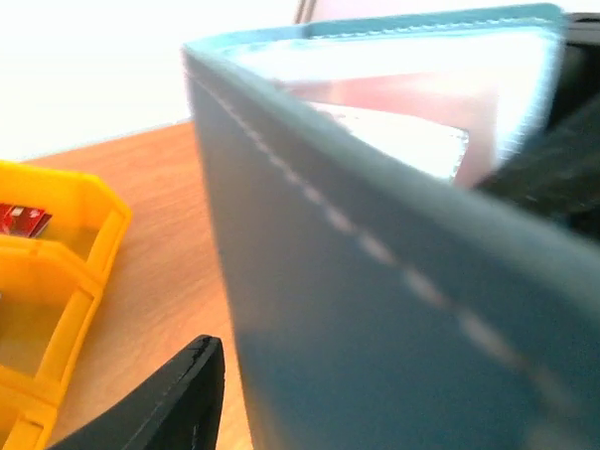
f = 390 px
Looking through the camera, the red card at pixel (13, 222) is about 17.1 in away.
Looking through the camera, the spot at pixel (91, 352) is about 15.0 in away.
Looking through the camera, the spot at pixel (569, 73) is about 3.8 in away.
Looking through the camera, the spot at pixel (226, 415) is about 14.8 in away.
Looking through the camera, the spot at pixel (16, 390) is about 11.3 in away.
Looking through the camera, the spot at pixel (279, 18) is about 31.0 in away.
